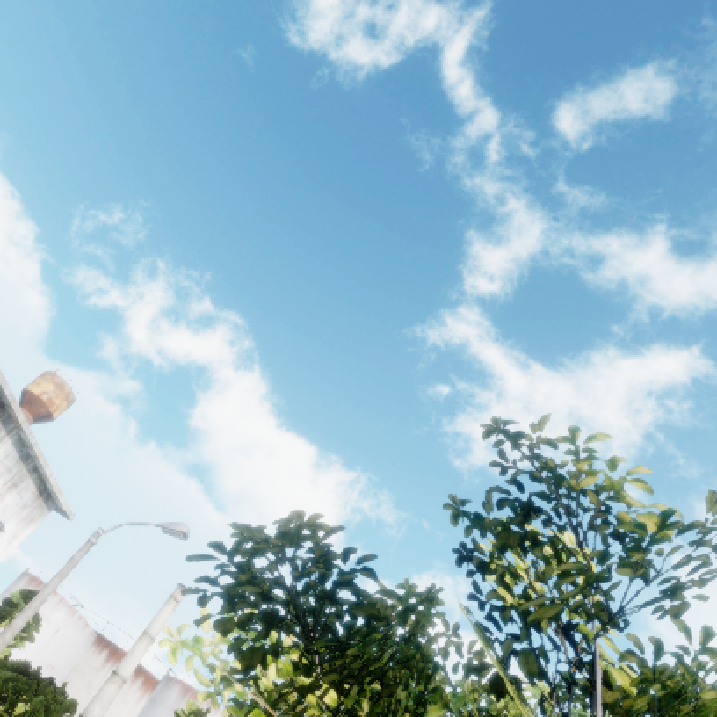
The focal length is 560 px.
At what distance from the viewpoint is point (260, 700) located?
4.20 metres

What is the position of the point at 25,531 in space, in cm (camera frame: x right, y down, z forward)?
(-1221, 621, 1987)

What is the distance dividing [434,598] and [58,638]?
266 feet

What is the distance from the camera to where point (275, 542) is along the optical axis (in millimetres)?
3531

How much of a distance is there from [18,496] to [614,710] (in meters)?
19.3

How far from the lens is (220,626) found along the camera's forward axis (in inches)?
159

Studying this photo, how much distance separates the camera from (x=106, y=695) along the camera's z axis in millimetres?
61721

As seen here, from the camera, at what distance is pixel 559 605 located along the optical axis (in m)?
3.38

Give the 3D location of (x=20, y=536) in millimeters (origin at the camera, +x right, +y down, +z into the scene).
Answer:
(-12310, 6353, 19720)

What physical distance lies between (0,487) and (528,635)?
64.3ft

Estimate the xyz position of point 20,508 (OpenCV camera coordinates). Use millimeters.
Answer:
(-12086, 5248, 19269)

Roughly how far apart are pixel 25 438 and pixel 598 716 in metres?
19.2

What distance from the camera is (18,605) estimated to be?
137 ft

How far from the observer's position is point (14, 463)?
60.1 feet

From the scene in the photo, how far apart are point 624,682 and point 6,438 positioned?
18.7 metres

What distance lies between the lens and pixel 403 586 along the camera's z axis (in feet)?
22.4

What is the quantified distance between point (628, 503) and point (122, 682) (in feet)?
242

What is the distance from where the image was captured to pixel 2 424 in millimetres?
17320
